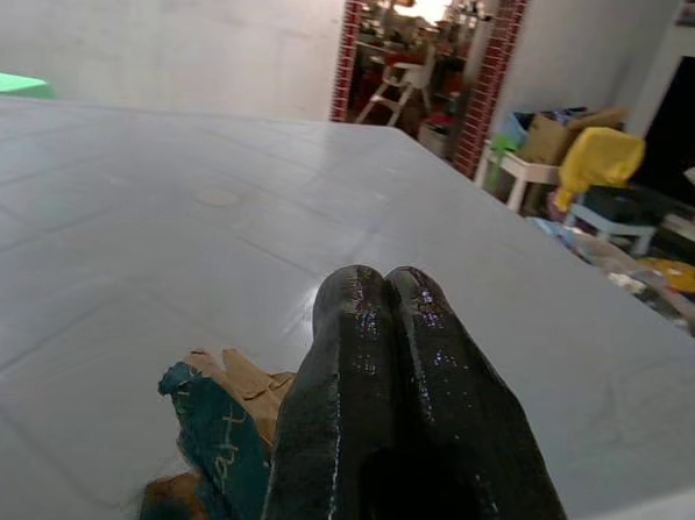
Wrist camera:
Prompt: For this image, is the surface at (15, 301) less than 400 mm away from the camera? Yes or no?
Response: Yes.

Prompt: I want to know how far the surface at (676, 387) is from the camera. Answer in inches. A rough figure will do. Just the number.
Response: 13

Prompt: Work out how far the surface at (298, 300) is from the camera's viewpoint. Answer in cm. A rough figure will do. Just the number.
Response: 36

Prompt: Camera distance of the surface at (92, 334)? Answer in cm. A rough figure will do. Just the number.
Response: 29

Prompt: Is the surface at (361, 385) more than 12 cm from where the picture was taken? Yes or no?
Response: No.

